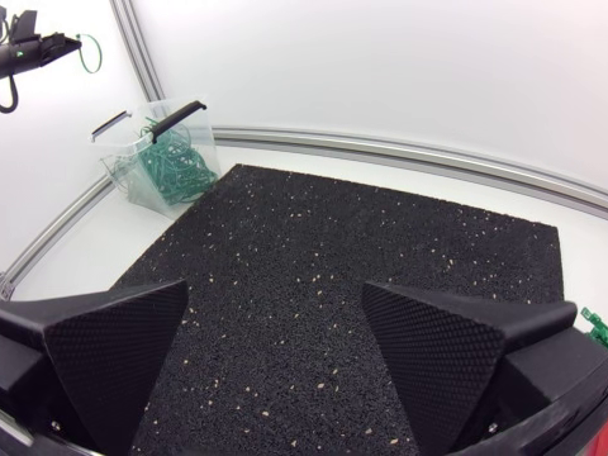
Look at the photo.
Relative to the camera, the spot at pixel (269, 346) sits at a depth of 28.6 cm.
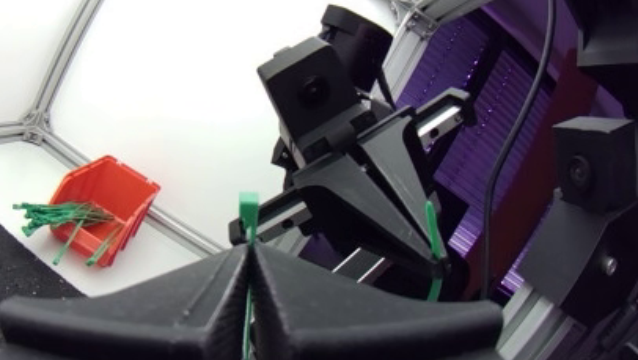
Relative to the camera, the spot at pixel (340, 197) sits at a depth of 16.4 cm.
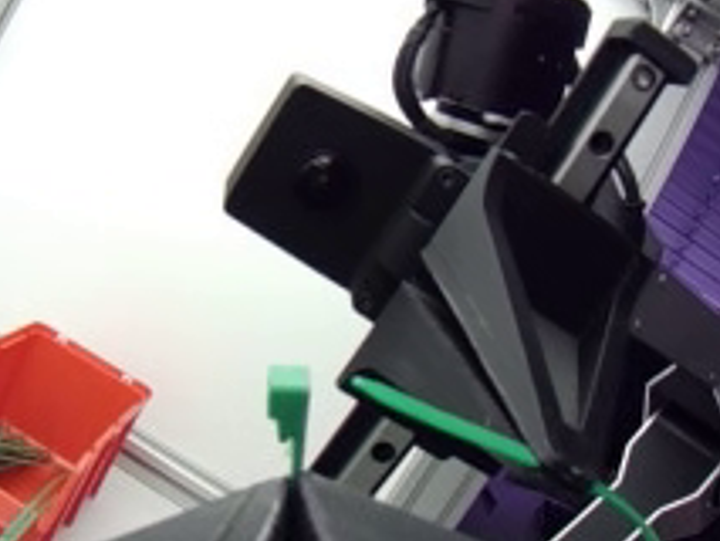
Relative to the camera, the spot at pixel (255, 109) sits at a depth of 81.5 cm.
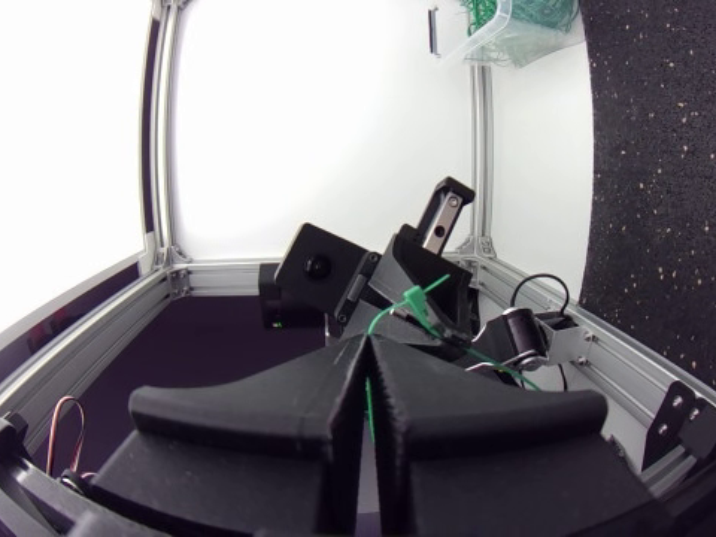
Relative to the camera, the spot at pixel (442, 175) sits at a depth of 75.5 cm.
